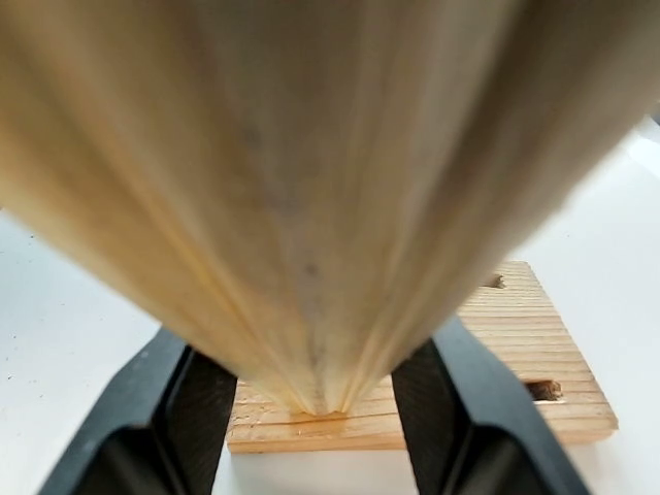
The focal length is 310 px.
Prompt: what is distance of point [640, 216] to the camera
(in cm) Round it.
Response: About 36 cm

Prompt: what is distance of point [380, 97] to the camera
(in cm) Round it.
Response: About 4 cm

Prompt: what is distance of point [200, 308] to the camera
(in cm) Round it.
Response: About 7 cm

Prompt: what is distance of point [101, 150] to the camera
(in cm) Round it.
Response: About 5 cm

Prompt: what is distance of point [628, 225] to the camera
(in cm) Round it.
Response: About 35 cm

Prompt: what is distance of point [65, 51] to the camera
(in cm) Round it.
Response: About 4 cm

